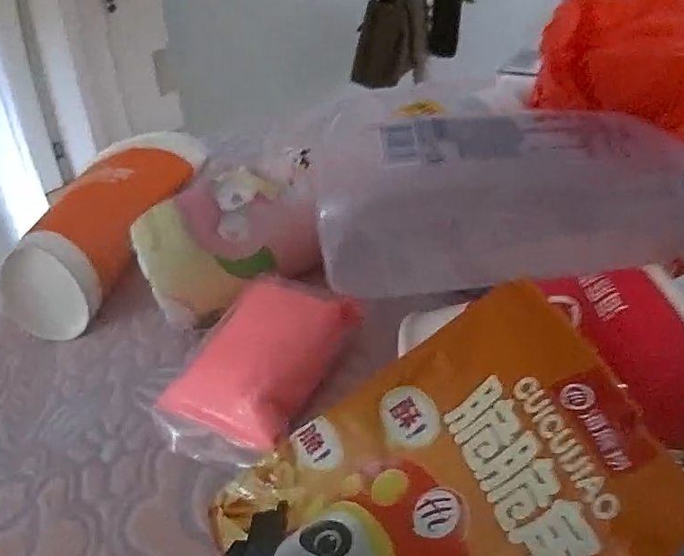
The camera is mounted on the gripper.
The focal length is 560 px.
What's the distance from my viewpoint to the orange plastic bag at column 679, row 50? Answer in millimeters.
Roughly 138 mm from the viewpoint.
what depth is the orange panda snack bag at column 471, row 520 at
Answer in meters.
The depth is 0.098 m.
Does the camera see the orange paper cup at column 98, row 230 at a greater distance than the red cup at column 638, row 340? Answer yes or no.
yes
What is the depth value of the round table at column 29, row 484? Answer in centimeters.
It's 17.2 cm away.
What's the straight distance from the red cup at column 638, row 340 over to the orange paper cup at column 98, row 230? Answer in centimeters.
roughly 22.0 cm
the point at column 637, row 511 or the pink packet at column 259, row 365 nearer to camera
The closer one is the point at column 637, row 511.
